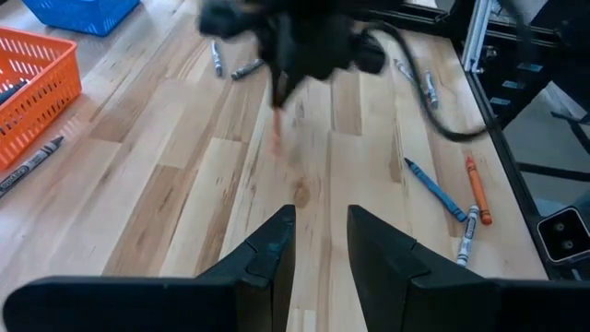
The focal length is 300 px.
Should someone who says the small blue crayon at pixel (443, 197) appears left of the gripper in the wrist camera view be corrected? yes
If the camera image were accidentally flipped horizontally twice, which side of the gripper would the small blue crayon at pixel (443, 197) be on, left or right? right
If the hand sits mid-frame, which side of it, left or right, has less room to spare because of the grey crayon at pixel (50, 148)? left
